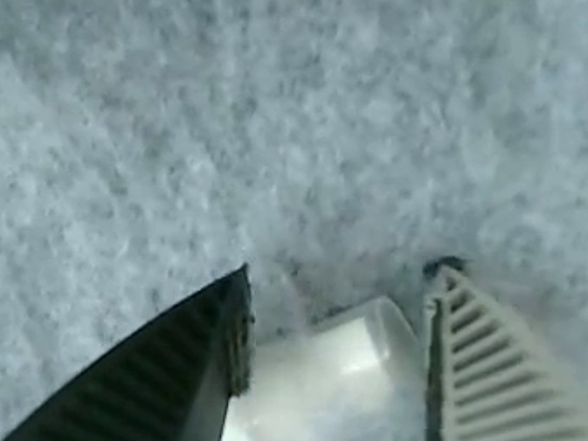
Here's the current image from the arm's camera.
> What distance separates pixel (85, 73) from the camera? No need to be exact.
approximately 11cm
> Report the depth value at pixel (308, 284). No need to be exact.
approximately 12cm
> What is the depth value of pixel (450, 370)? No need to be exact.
approximately 10cm
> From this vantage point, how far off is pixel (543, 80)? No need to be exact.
approximately 10cm
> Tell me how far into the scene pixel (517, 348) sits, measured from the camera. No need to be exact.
approximately 10cm
